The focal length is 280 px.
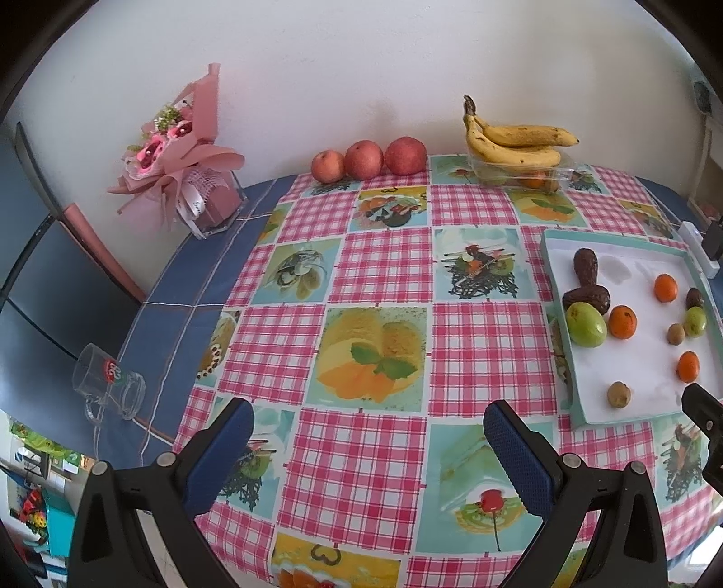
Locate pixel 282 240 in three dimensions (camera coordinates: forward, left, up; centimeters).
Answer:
(42.6, 13.6, 12.6)

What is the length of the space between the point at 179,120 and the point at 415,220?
1.682 ft

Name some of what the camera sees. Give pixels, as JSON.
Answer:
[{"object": "glass mug", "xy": [109, 385]}, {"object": "clear vase", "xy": [223, 206]}]

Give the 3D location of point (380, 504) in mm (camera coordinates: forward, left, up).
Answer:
(194, -12, -154)

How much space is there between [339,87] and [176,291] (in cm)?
51.0

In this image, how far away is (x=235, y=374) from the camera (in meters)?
0.30

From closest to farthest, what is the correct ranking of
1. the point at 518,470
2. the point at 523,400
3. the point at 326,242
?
the point at 518,470
the point at 523,400
the point at 326,242

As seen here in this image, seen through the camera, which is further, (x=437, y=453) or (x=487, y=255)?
(x=487, y=255)

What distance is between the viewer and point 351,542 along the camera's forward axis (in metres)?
0.18

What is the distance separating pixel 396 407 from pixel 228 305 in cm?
28.5

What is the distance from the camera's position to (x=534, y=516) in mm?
153

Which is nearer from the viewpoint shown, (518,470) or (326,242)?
(518,470)

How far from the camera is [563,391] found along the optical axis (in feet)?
0.68

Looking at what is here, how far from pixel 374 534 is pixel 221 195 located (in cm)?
60.6

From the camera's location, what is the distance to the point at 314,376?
0.920 ft

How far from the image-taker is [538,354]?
0.23 metres

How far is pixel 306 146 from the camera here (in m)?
0.52

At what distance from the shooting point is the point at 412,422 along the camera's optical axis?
0.23m
